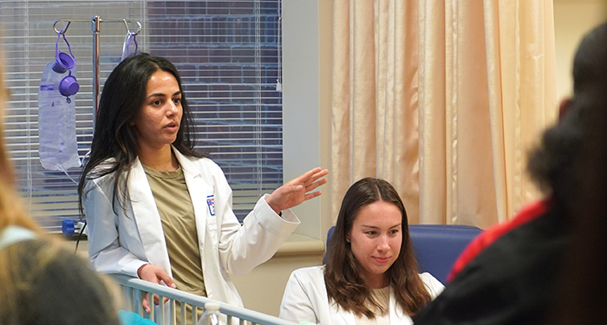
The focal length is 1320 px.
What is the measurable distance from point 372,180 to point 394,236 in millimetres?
269

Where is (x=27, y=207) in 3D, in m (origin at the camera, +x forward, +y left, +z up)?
(1.24, 0.26, -0.04)

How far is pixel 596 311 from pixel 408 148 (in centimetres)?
468

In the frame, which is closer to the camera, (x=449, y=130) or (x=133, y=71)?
(x=133, y=71)

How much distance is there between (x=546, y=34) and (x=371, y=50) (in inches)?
48.9

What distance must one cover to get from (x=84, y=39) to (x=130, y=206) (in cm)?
280

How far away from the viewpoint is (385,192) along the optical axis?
4332 mm

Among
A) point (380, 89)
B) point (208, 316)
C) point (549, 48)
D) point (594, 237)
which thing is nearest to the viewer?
point (594, 237)

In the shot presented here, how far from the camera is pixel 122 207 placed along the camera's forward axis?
3791 millimetres

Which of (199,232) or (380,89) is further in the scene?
(380,89)

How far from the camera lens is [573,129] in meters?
0.85

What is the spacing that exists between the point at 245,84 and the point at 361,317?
9.78 feet

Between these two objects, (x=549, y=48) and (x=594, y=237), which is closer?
(x=594, y=237)

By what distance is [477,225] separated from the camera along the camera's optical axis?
486 cm

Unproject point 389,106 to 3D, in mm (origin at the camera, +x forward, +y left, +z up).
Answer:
(5383, -351, 229)

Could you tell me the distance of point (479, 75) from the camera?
16.0 ft

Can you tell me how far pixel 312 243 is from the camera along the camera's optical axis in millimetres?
6078

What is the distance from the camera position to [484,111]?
192 inches

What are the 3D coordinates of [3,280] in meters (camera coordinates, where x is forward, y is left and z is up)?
(1.04, 0.24, -0.09)

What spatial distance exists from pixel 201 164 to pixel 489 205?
1213 mm

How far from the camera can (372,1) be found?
5680mm

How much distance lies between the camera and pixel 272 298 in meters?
6.17

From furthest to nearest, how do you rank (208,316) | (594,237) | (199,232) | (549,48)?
(549,48), (199,232), (208,316), (594,237)
